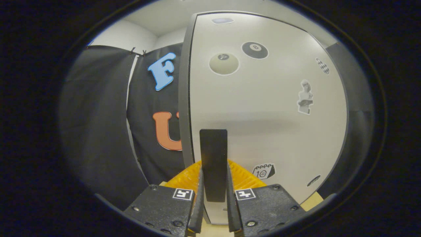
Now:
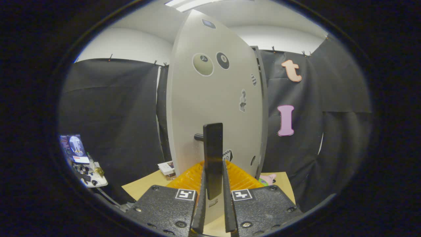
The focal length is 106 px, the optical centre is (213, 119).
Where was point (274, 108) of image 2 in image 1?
hidden
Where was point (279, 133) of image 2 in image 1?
hidden
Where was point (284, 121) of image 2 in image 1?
hidden
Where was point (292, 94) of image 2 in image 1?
hidden
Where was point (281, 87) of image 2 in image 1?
hidden
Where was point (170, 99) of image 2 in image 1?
moved
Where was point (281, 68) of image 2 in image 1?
hidden
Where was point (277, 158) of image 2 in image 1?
hidden
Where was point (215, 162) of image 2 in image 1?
on the gripper
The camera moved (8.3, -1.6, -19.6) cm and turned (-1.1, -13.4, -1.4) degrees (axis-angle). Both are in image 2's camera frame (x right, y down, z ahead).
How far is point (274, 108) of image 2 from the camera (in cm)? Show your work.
In image 1: hidden, so can't triangulate
Estimated depth ~ 81.0 cm
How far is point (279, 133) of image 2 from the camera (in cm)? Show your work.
In image 1: hidden, so can't triangulate
Estimated depth ~ 79.7 cm
